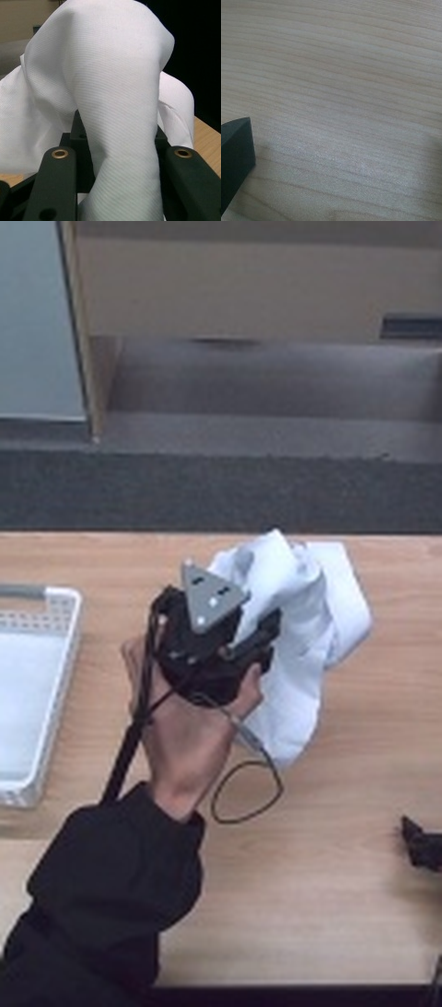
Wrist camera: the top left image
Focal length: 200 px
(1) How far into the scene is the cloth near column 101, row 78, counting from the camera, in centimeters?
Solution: The cloth near column 101, row 78 sits about 7.0 cm away.
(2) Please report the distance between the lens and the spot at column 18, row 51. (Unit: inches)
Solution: I'd say 76.1 in.
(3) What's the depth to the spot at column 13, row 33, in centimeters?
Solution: The depth is 132.5 cm.
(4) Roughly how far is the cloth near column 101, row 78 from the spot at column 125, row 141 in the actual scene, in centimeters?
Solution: Around 2.3 cm, point to point.
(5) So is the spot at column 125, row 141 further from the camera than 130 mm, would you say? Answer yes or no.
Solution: No.
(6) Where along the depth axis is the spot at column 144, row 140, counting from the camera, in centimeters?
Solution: Close to 7.1 cm.
